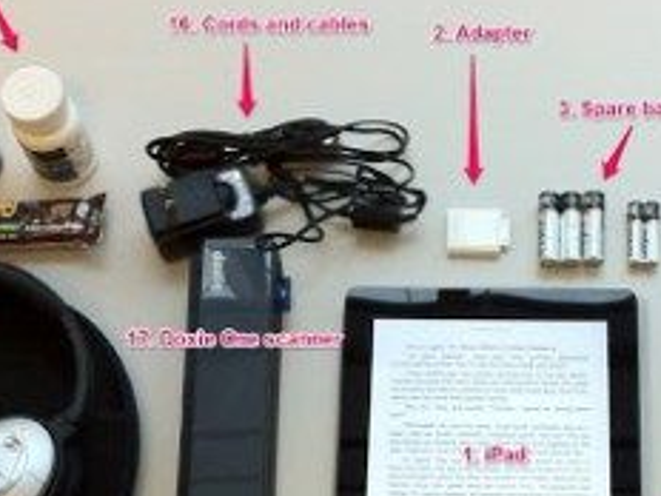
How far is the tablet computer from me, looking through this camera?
1.16 metres

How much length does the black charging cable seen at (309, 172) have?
0.18 metres

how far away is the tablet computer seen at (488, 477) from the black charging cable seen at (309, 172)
0.24 metres

